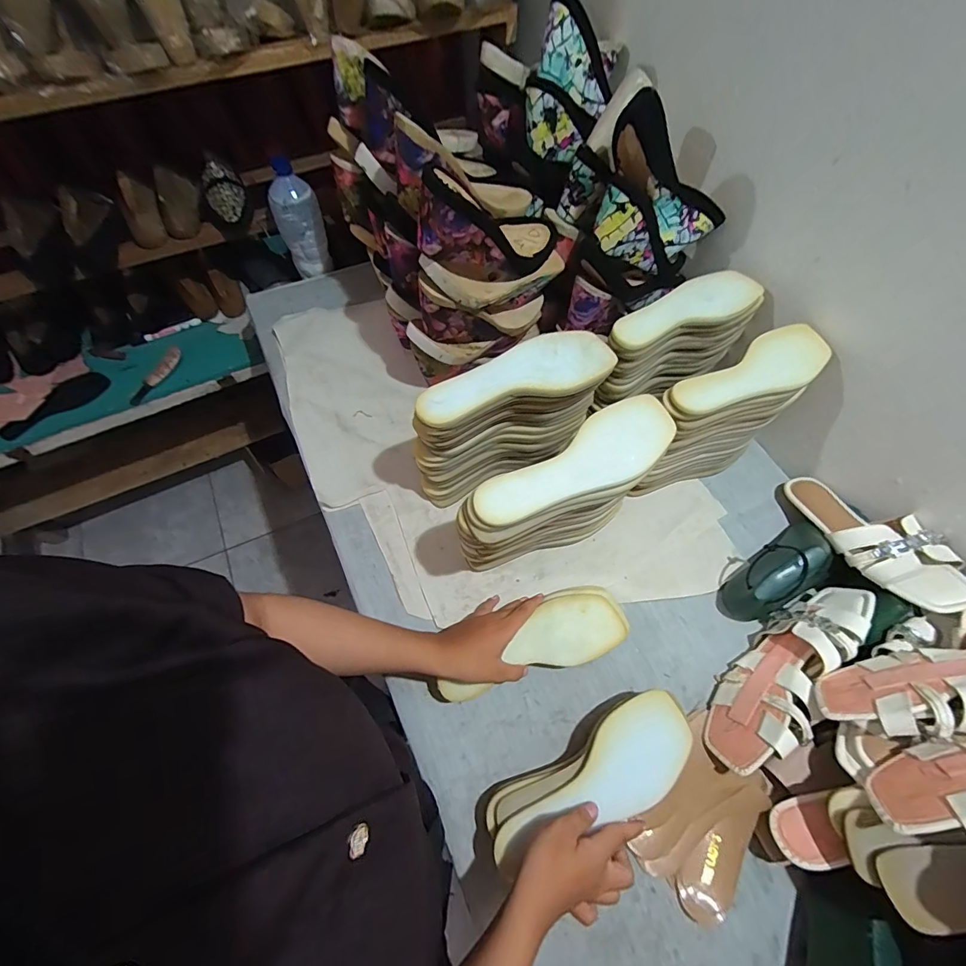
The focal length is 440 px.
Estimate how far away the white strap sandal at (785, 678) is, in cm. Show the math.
Edges: (835, 587), (734, 773)
True size ≈ 26.0 cm
Size in pixels = √((835 − 734)² + (773 − 587)²) = 212 px
Depth = focal length × true size / size in pixels = 440 × 26.0 / 212 = 54.0 cm
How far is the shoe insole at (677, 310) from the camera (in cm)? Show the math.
Edges: (609, 337), (764, 288)
True size ≈ 22.2 cm
Size in pixels = √((764 − 609)² + (337 − 288)²) = 163 px
Depth = focal length × true size / size in pixels = 440 × 22.2 / 163 = 59.9 cm
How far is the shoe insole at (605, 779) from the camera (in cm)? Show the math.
Edges: (493, 857), (686, 718)
True size ≈ 24.6 cm
Size in pixels = √((686 − 493)² + (857 − 718)²) = 238 px
Depth = focal length × true size / size in pixels = 440 × 24.6 / 238 = 45.5 cm
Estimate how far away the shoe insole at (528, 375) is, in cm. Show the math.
Edges: (414, 405), (613, 352)
True size ≈ 23.8 cm
Size in pixels = √((613 − 414)² + (405 − 352)²) = 206 px
Depth = focal length × true size / size in pixels = 440 × 23.8 / 206 = 50.8 cm
